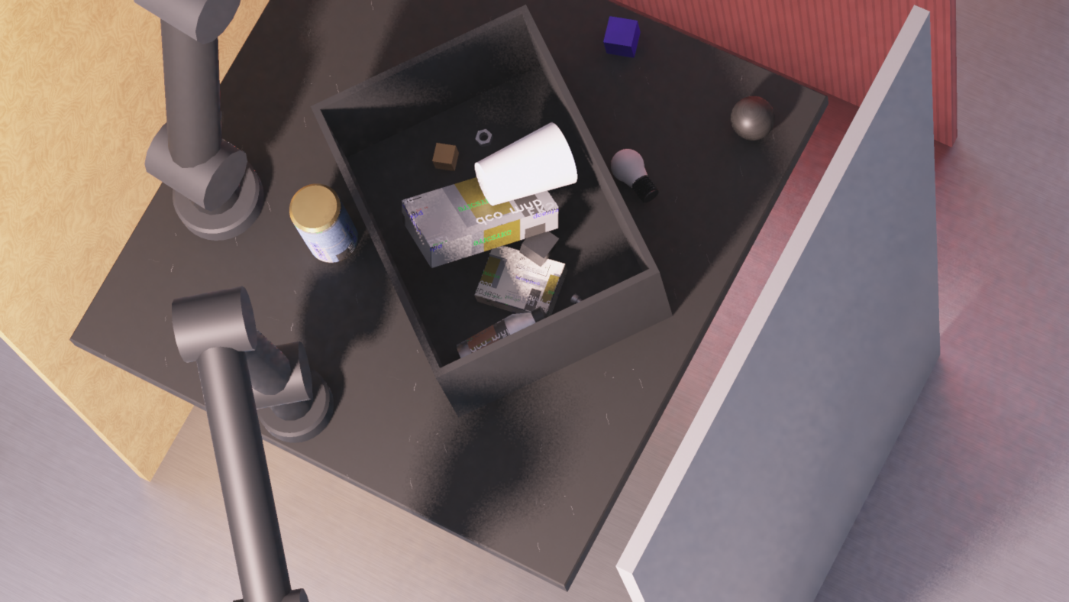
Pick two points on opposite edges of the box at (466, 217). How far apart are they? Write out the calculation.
Physical span ≈ 18.2 cm
Edges: (411, 235), (548, 192)
Apparent span = √((548 − 411)² + (235 − 192)²) = 144 px
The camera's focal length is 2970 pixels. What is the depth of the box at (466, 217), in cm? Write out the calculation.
Depth = focal length × physical span ÷ apparent span = 2970 × 18.2 ÷ 144 = 375.4 cm
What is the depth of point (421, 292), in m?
3.813
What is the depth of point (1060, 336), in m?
4.645
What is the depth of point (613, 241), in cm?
379.9
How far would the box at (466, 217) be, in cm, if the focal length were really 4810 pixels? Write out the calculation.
Depth = focal length × physical span ÷ apparent span = 4810 × 18.2 ÷ 144 = 607.9 cm
